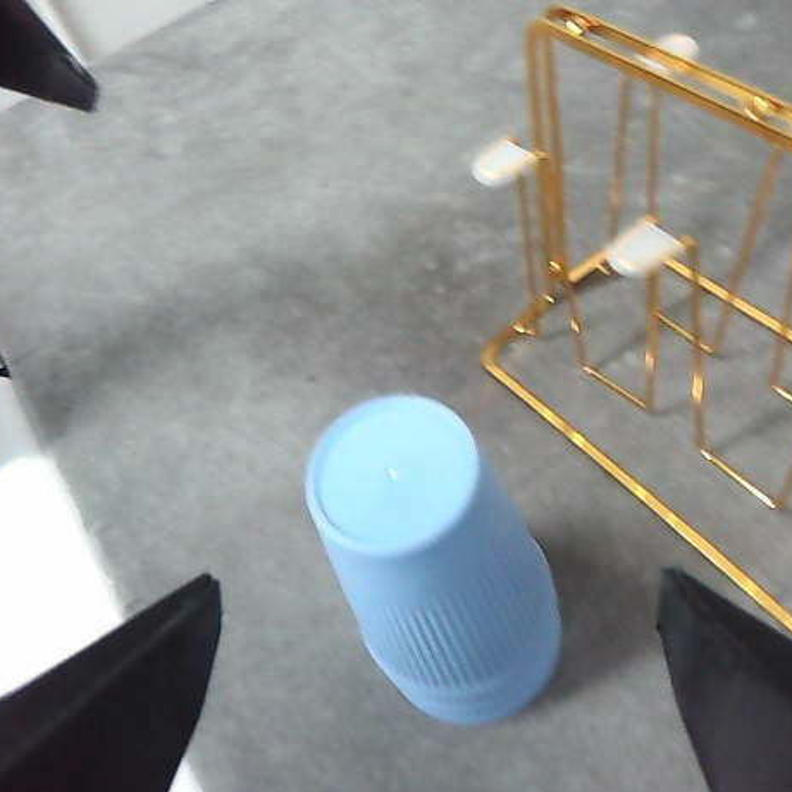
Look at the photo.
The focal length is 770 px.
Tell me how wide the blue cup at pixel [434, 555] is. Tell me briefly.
Close to 69 millimetres.
